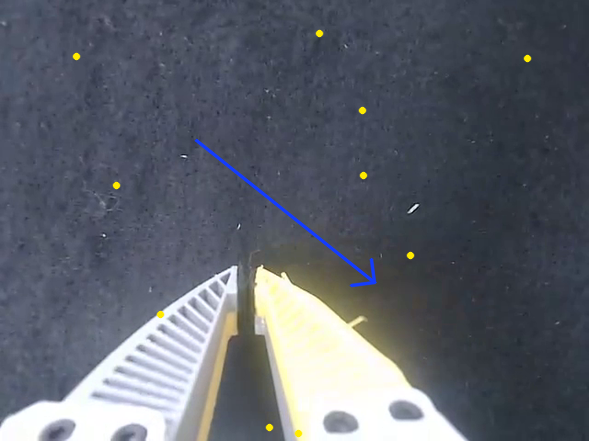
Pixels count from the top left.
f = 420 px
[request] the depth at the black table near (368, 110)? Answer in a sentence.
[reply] The distance between the lens and the black table near (368, 110) is 14 cm.
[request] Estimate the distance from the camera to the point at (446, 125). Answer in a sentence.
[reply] From where the picture was taken, the point at (446, 125) is about 14 cm away.
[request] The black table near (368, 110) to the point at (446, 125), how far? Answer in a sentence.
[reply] The black table near (368, 110) and the point at (446, 125) sit about 3 cm from each other.
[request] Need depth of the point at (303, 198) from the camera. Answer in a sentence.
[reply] The distance between the lens and the point at (303, 198) is 14 cm.
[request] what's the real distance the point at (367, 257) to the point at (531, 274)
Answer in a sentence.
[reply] The estimated distance from the point at (531, 274) to the point at (367, 257) is 5 cm.
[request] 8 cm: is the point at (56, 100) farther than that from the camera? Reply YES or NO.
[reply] YES
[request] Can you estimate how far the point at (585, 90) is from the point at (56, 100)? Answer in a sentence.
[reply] Measured point to point, the point at (56, 100) and the point at (585, 90) are 18 cm apart.
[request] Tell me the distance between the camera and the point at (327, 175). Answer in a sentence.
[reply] The range from the camera to the point at (327, 175) is 14 cm.
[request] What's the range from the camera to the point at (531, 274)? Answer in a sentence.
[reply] The depth of the point at (531, 274) is 14 cm.
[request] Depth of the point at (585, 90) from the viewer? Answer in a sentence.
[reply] The point at (585, 90) appears at a camera distance of 14 cm.
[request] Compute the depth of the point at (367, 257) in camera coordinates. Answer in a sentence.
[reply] In camera coordinates, the point at (367, 257) has a depth of 14 cm.
